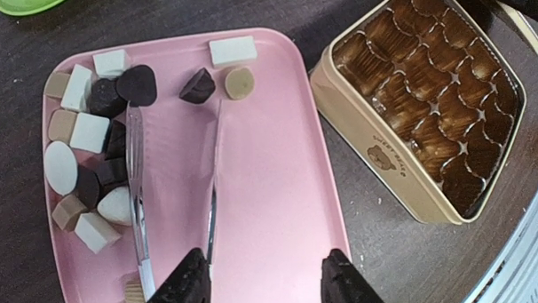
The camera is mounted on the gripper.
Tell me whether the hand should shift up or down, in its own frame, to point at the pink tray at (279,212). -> down
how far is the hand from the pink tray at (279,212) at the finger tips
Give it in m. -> 0.126
